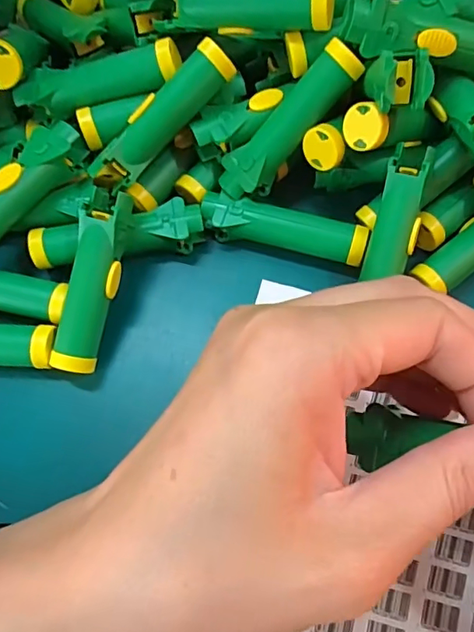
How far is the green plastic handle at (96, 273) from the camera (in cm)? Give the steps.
Opposite edges: (120, 193), (83, 374)
Actual size: about 8.3 cm
Size in the image = sqrt((120 - 83)^2 + (374 - 193)^2) = 185 px
Focal length: about 510 px
Distance from the camera = focal length * actual size / size in the image = 510 * 8.3 / 185 = 22.9 cm
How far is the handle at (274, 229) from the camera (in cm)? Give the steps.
Opposite edges: (200, 211), (366, 245)
Actual size: about 8.3 cm
Size in the image = sqrt((366 - 200)^2 + (245 - 211)^2) = 169 px
Distance from the camera = focal length * actual size / size in the image = 510 * 8.3 / 169 = 25.0 cm
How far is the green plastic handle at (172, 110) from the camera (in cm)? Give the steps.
Opposite edges: (224, 51), (96, 182)
Actual size: about 8.3 cm
Size in the image = sqrt((224 - 96)^2 + (182 - 51)^2) = 183 px
Distance from the camera = focal length * actual size / size in the image = 510 * 8.3 / 183 = 23.1 cm
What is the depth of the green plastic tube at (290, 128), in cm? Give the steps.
Opposite edges: (354, 54), (226, 194)
Actual size: about 8.8 cm
Size in the image = sqrt((354 - 226)^2 + (194 - 54)^2) = 190 px
Distance from the camera = focal length * actual size / size in the image = 510 * 8.8 / 190 = 23.6 cm
